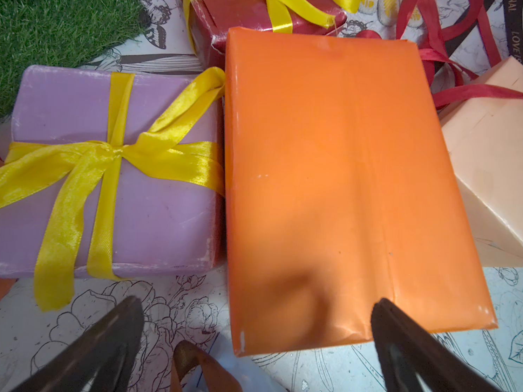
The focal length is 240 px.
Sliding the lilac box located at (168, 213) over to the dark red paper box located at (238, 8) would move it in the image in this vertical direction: up.
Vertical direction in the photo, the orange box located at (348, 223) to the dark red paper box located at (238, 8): up.
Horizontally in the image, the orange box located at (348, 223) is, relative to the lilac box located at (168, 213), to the right.
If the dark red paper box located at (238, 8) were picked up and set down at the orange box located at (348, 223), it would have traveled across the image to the right.
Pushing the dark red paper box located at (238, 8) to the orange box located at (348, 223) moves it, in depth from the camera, closer
